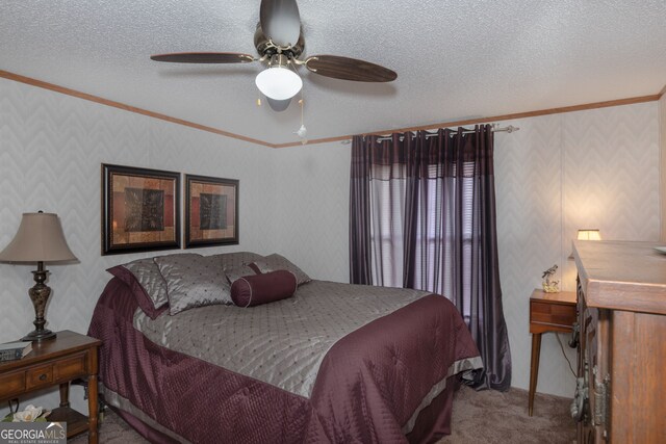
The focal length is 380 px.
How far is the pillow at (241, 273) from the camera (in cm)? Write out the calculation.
Edge pixels: (226, 276), (256, 265)
Real size ≈ 26.0 cm
Apparent size = √((256 − 226)² + (276 − 265)²) = 32 px
Distance from the camera = focal length × real size ÷ apparent size = 380 × 26.0 ÷ 32 = 308.8 cm
